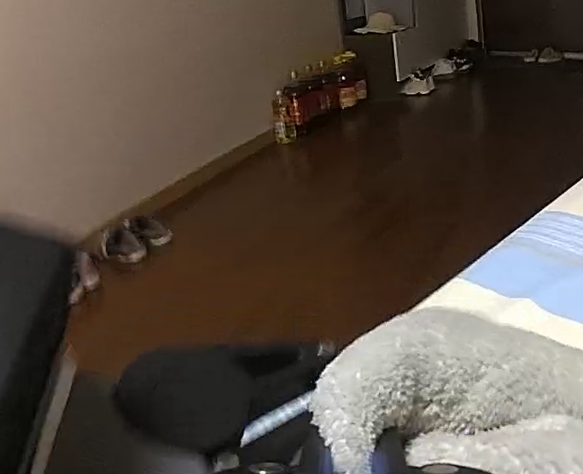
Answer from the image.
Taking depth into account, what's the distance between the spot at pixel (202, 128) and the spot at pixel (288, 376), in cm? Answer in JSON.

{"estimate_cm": 284.5}

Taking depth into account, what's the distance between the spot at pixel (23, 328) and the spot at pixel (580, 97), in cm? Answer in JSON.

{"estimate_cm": 386.9}

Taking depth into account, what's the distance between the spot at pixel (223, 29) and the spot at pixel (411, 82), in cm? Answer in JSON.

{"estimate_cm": 145.9}

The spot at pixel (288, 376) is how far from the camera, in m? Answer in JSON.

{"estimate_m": 0.209}

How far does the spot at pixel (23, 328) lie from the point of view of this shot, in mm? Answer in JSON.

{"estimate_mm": 123}

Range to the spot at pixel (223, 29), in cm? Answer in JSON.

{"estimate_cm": 299.9}

